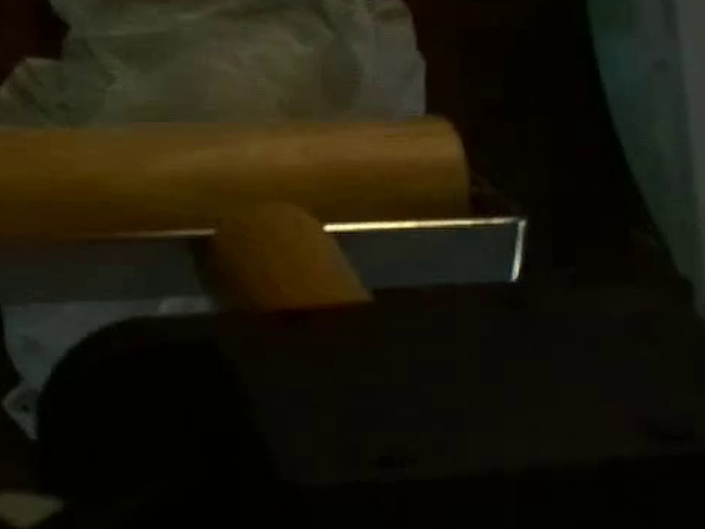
Can you estimate how far the spot at column 540, row 264 is from the crumpled white paper at column 245, row 33? Use a full sentence. In the real scene, the crumpled white paper at column 245, row 33 and the spot at column 540, row 264 are separated by 10.9 centimetres, point to point.
Measure the spot at column 431, row 5 to the spot at column 680, row 237, straight line. Use a full sentence. From the spot at column 431, row 5 to the spot at column 680, row 237 it is 8.9 centimetres.
What's the depth of the crumpled white paper at column 245, row 33 in this frame? Use a full sentence. From where the picture was taken, the crumpled white paper at column 245, row 33 is about 27.2 centimetres away.
Find the real distance, not the image one, between the spot at column 385, row 106 and the spot at column 18, row 480. Use a full sentence. The actual distance between the spot at column 385, row 106 and the spot at column 18, row 480 is close to 13.8 centimetres.
What's the camera depth reading for the spot at column 540, row 264? Use a full sentence. The distance from the camera to the spot at column 540, row 264 comes out to 32.0 centimetres.
Guess how far the spot at column 175, row 58 is from the lens. Use a full sentence. The camera depth at the spot at column 175, row 58 is 26.8 centimetres.
